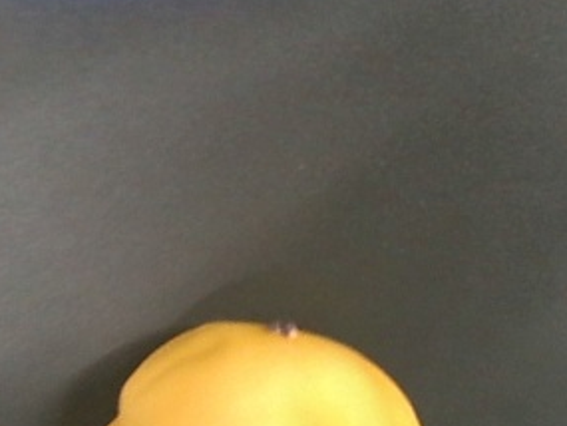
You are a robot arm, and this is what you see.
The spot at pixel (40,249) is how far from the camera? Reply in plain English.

The camera's distance to the spot at pixel (40,249) comes out to 13.0 cm.

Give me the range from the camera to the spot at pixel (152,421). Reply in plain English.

From the lens, the spot at pixel (152,421) is about 11.9 cm away.

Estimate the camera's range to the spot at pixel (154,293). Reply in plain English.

In this image, the depth of the spot at pixel (154,293) is roughly 13.7 cm.

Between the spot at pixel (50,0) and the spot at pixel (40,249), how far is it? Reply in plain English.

distance from the spot at pixel (40,249) to the spot at pixel (50,0) is roughly 4.0 cm

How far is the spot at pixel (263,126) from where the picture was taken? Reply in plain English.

Relative to the camera, the spot at pixel (263,126) sits at a depth of 13.1 cm.

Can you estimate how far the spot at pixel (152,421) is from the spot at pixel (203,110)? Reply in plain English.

The distance from the spot at pixel (203,110) to the spot at pixel (152,421) is 5.1 cm.

